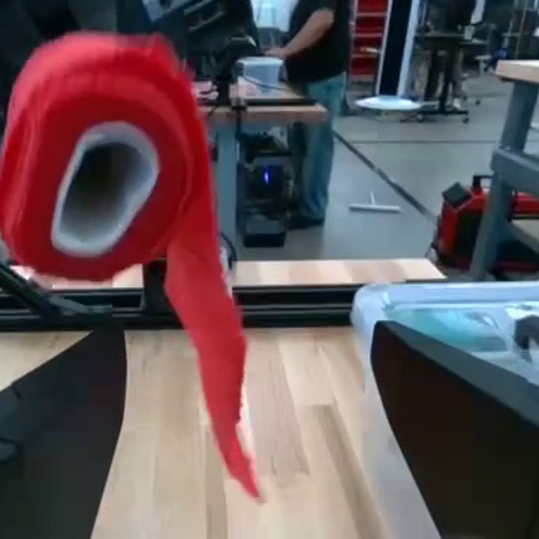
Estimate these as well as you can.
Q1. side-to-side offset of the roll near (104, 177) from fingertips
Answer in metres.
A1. 0.030 m left, approximately.

